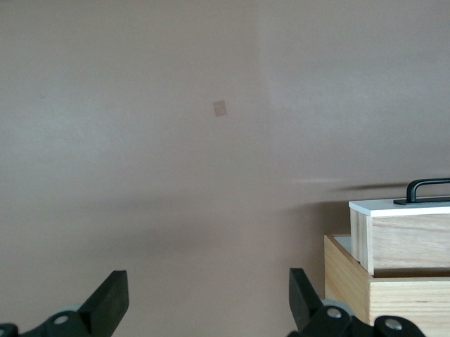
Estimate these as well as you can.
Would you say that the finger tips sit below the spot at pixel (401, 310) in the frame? Nope.
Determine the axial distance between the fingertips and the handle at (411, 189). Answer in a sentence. For the fingertips to be even with the handle at (411, 189), the arm must advance 0.276 meters.
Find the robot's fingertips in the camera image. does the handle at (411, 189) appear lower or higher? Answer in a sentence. In the camera image, the handle at (411, 189) appears higher than the robot's fingertips.
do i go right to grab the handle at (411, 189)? Yep
